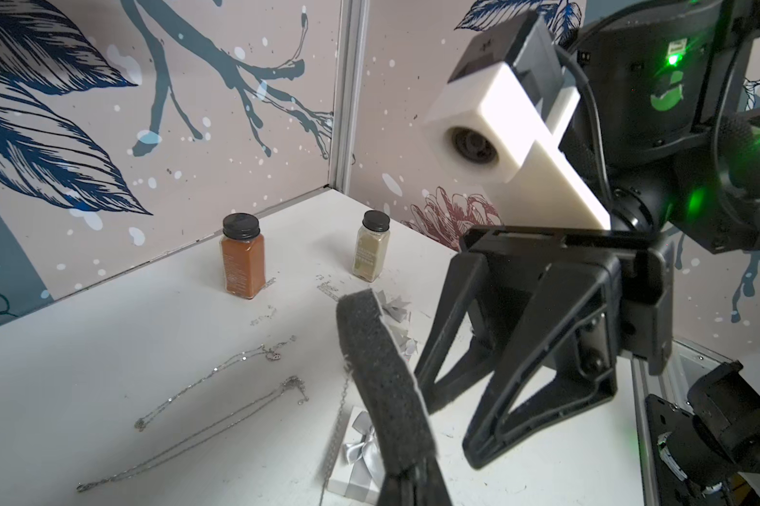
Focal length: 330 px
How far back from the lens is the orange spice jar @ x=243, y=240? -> Depth: 16.3 in.
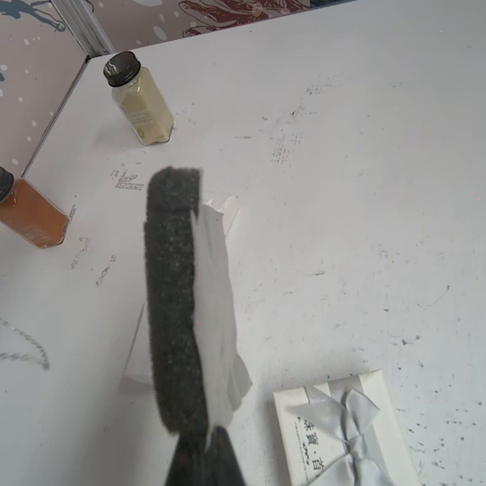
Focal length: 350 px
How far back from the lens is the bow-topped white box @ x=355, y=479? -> Depth: 8.0 in.
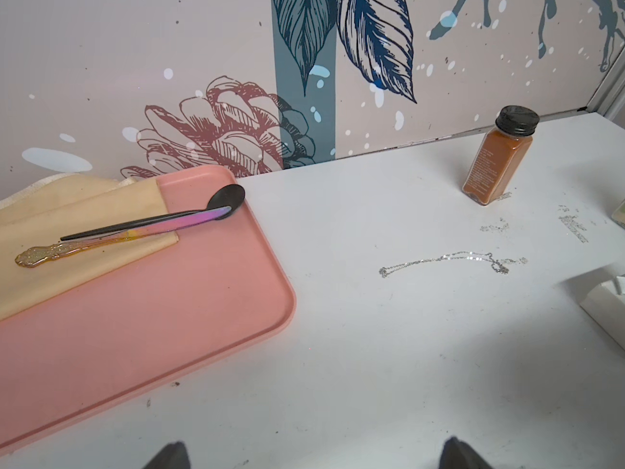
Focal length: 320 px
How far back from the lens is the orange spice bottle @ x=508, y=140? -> Depth: 14.7 in.
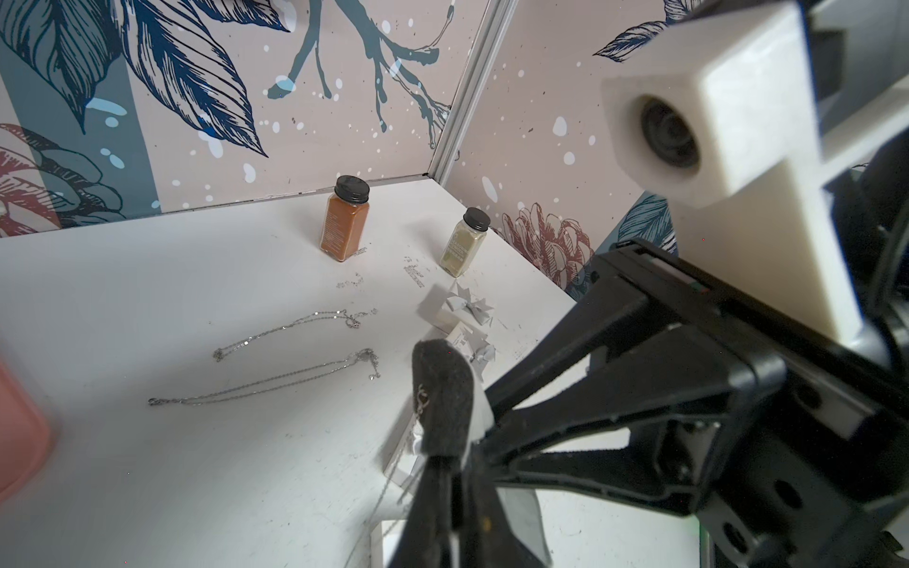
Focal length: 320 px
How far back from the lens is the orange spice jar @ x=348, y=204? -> Depth: 16.1 in.
